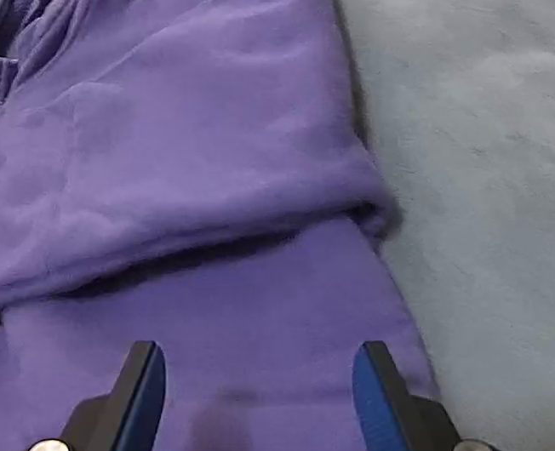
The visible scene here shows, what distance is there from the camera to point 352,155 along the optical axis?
0.196m

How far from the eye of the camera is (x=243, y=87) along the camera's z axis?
231mm

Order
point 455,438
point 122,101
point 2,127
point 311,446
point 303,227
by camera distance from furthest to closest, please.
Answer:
point 2,127
point 122,101
point 303,227
point 311,446
point 455,438

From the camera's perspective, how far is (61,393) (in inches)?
7.14

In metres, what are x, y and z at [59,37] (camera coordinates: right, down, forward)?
(-0.167, -0.145, 0.357)

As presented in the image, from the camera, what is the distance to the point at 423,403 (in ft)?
0.303

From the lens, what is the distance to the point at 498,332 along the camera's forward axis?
154mm

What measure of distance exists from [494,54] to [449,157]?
0.064 meters

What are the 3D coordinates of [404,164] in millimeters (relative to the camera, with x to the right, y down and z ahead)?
(51, -24, 202)

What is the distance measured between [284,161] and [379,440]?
12.6cm

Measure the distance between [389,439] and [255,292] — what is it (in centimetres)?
10.3

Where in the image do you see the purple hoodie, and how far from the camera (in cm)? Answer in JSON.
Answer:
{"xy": [172, 161], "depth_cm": 22.2}

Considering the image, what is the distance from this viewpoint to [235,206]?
0.193 m

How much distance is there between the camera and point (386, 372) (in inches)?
4.10

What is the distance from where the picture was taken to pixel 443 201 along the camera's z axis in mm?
187

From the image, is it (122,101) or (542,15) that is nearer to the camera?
(542,15)

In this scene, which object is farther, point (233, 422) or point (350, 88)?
point (350, 88)

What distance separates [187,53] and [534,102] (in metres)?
0.173
